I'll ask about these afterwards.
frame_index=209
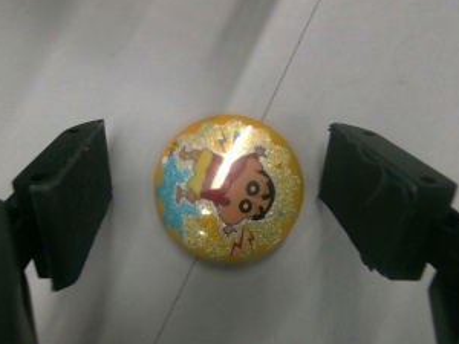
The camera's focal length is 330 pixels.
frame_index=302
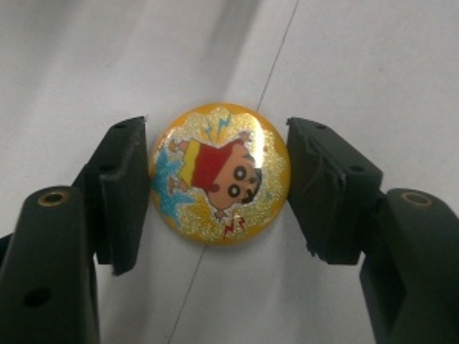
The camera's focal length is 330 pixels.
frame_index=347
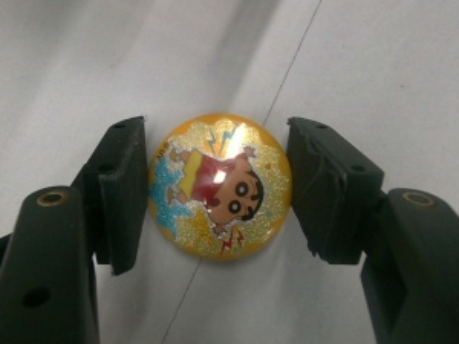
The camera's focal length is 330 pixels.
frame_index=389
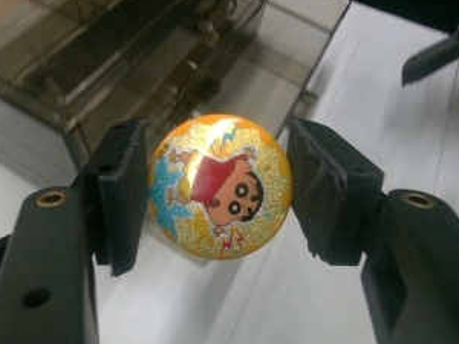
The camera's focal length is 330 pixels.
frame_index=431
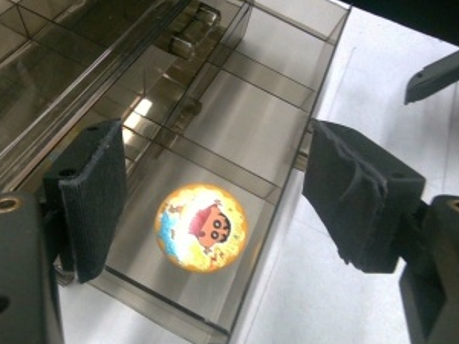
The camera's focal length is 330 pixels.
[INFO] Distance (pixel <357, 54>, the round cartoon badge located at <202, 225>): 9.6 in.
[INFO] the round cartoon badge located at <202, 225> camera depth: 6.1 in.
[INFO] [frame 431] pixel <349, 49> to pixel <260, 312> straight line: 9.8 in.
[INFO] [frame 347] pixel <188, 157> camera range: 3.6 in.
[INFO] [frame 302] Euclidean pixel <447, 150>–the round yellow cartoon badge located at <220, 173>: 3.3 in.
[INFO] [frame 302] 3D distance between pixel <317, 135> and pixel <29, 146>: 3.5 in.
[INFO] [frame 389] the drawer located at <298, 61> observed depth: 12.7 in.
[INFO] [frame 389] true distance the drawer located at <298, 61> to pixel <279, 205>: 10.3 in.
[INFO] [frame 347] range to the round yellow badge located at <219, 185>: 3.6 in.
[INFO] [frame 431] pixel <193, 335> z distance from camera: 6.7 in.
